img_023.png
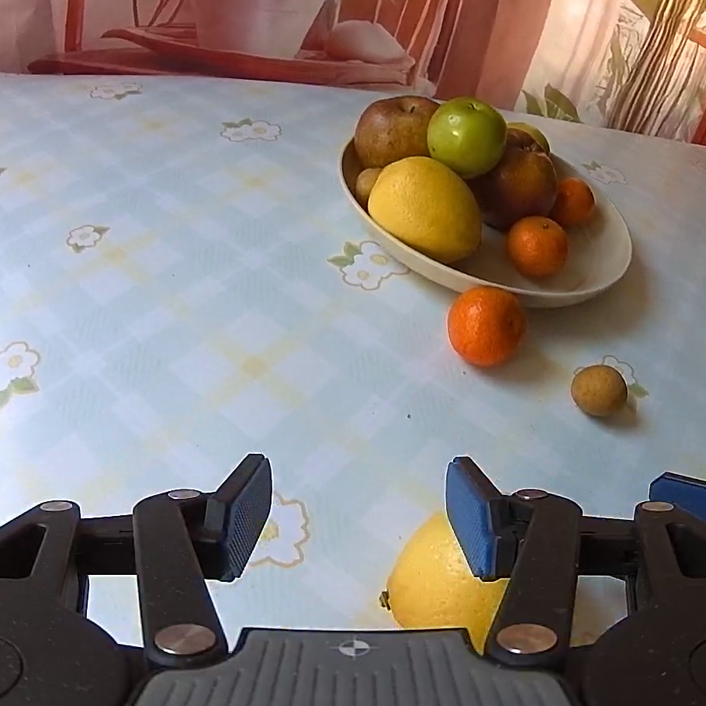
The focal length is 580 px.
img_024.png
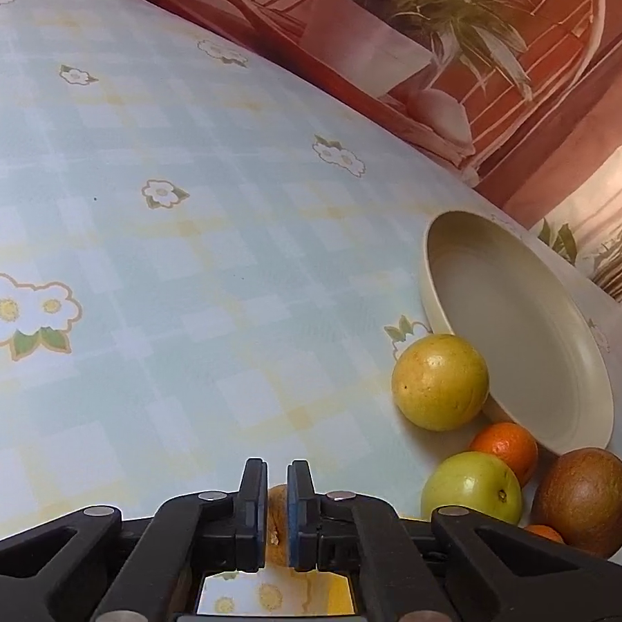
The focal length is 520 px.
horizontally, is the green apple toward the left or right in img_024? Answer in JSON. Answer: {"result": "right"}
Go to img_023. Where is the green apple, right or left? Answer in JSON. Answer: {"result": "right"}
